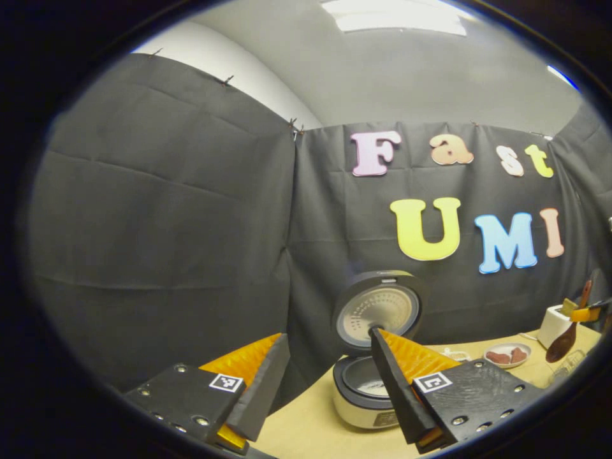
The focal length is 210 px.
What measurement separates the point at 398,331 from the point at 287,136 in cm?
134.0

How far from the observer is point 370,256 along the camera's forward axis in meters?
0.90

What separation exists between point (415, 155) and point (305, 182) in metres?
0.66

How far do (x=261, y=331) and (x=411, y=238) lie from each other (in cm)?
84.5

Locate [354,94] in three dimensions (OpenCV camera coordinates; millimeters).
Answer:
(610, -2189, 2221)

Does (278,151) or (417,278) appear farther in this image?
(278,151)

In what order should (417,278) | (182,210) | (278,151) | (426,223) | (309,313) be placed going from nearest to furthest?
(417,278), (182,210), (426,223), (309,313), (278,151)

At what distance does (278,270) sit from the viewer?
3.267 feet

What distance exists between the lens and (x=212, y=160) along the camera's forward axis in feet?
2.51

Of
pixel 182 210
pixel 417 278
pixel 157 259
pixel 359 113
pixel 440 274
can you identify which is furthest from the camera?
pixel 359 113

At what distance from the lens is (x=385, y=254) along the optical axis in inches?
34.51

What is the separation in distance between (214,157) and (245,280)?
61.4 centimetres

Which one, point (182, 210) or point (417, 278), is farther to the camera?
point (182, 210)

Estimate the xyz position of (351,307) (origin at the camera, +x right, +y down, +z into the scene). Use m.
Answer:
(0.099, 0.200, 0.419)

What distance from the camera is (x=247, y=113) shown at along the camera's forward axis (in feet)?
3.11

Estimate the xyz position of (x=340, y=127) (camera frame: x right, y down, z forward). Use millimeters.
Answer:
(209, -785, 1200)

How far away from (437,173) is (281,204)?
87.0 centimetres

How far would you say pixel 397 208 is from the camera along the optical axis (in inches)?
35.78

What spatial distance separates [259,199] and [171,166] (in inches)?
18.95

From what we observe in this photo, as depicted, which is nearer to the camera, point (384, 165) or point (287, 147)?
point (384, 165)

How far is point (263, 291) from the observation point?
2.891 ft

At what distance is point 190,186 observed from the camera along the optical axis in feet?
2.21

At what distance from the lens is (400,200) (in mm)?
918
